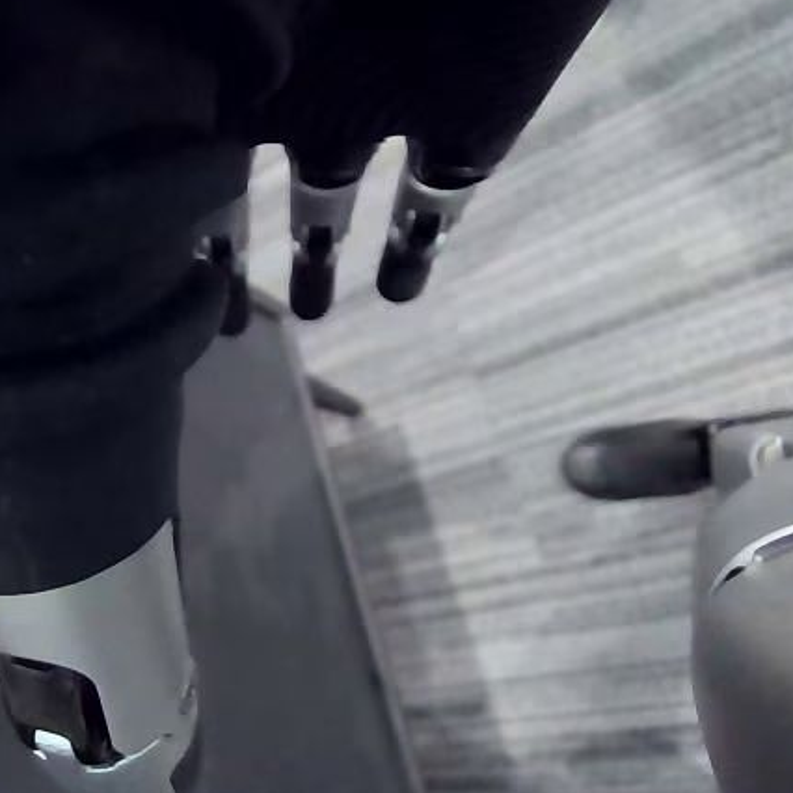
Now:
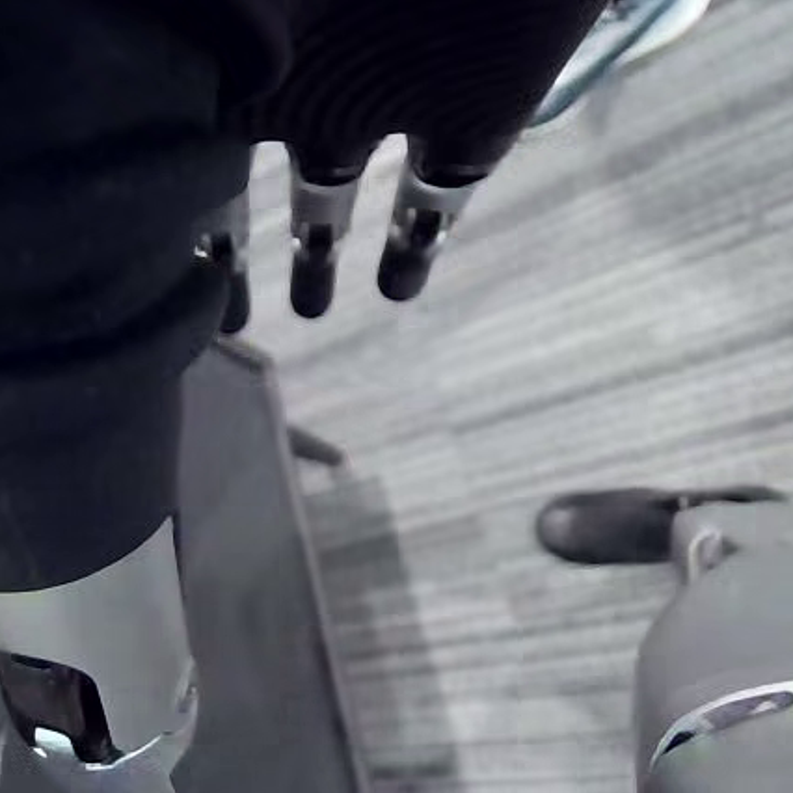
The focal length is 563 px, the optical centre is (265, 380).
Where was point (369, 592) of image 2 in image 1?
[394, 540]
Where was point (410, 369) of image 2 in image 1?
[427, 314]
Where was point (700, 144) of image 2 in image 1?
[726, 56]
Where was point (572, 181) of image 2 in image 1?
[591, 105]
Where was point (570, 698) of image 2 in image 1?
[599, 633]
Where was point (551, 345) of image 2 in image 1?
[573, 279]
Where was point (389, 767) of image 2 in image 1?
[420, 708]
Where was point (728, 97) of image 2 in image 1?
[754, 4]
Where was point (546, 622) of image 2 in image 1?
[574, 559]
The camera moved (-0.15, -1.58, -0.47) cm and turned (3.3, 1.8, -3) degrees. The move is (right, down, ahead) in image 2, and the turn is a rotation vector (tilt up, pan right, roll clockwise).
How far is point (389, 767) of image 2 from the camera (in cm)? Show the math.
Match in image 1: (420, 708)
Lens distortion: small
Corrected for the turn = (420, 708) rotated by (-3.3, -1.8, 3) degrees = (388, 758)
Disparity in y = 758 − 767 = -9 px, too small to triangulate
Estimated depth ≈ 59.8 cm
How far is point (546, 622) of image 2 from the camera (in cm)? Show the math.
Match in image 1: (574, 559)
Lens distortion: small
Corrected for the turn = (574, 559) rotated by (-3.3, -1.8, 3) degrees = (547, 608)
Disparity in y = 608 − 622 = -14 px
Pixels from centre = 608 − 380 = 228 px
Depth = (focal length × move down − pixels from centre × move ahead) / disparity = (563 × (-1.58) − 228 × (-0.47)) / (-14) = (-889.54 − (-107.16)) / (-14) = -782.38 / (-14) = 55.9 cm
